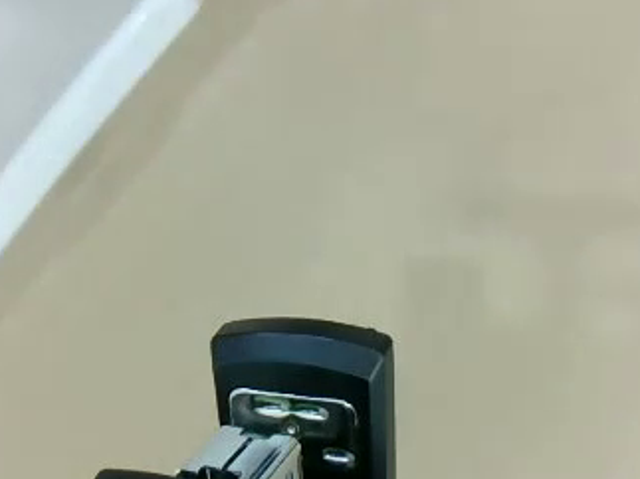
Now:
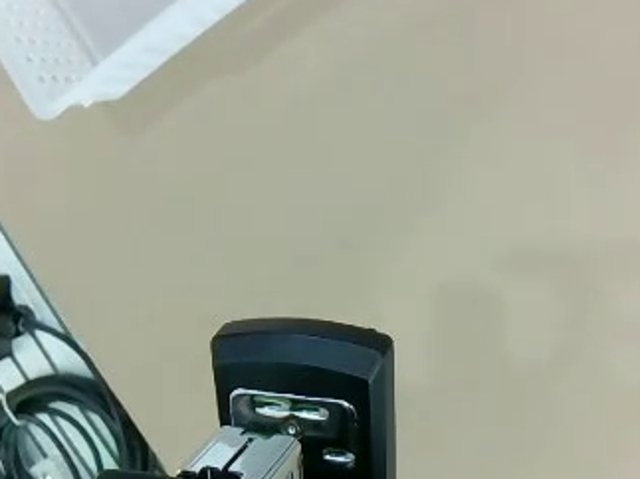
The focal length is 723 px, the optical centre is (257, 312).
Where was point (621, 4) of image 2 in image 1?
[460, 67]
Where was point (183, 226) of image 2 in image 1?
[64, 405]
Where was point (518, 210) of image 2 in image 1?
[394, 321]
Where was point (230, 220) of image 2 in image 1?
[107, 392]
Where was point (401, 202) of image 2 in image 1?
hidden
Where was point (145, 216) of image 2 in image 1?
[27, 401]
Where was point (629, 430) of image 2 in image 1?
out of view
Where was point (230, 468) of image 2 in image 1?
on the gripper
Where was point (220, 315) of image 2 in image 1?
out of view
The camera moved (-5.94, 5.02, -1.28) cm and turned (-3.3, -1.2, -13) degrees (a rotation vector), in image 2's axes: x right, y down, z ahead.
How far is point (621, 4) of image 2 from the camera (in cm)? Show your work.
Same point in image 1: (460, 67)
Lens distortion: too large to triangulate
Depth ≈ 30.2 cm
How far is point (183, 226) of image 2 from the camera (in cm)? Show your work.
Same point in image 1: (64, 405)
Lens distortion: too large to triangulate
Depth ≈ 38.4 cm
